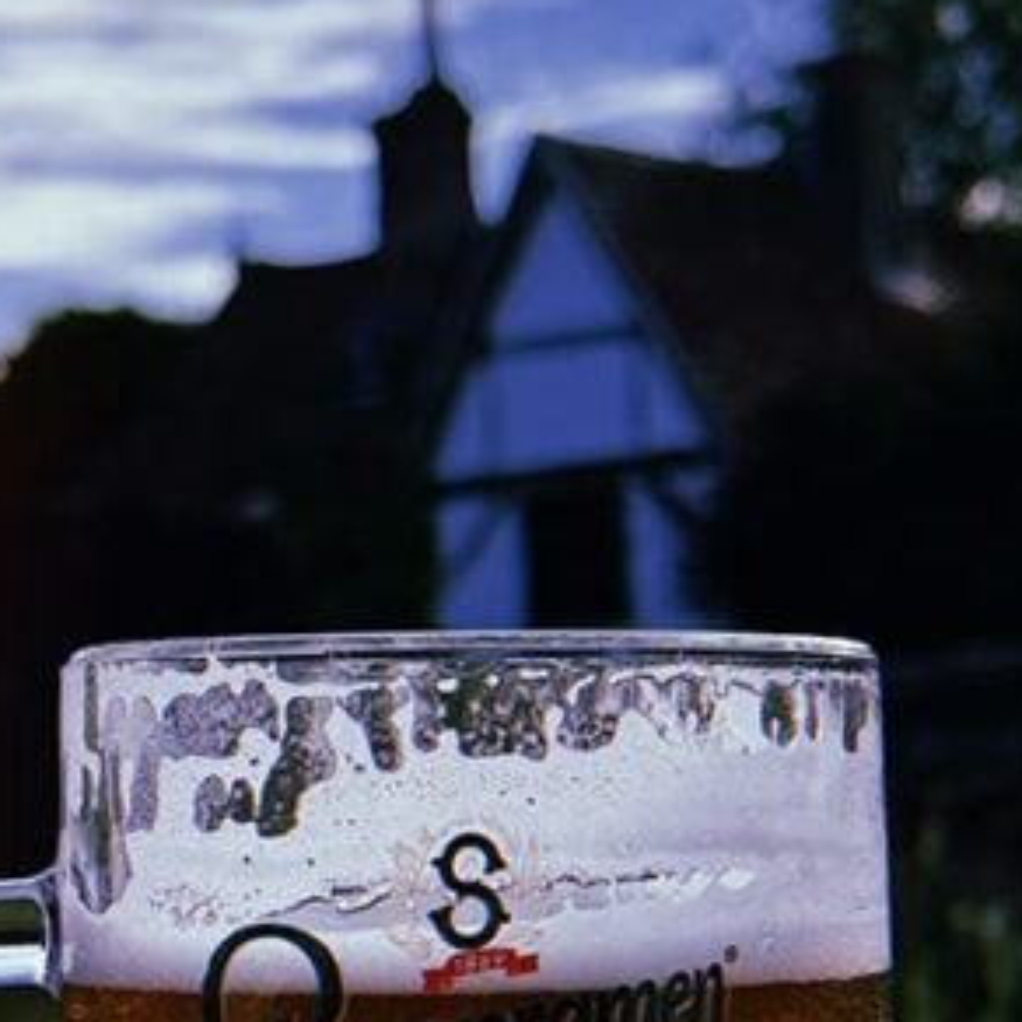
Please estimate the real-world length of the glass rim at (488,645), taking its longest visible dimension. Roughly is fine.
88 mm

How far into the scene is the glass rim at (488,645), counting from the camera? Roughly is fine.
579 mm

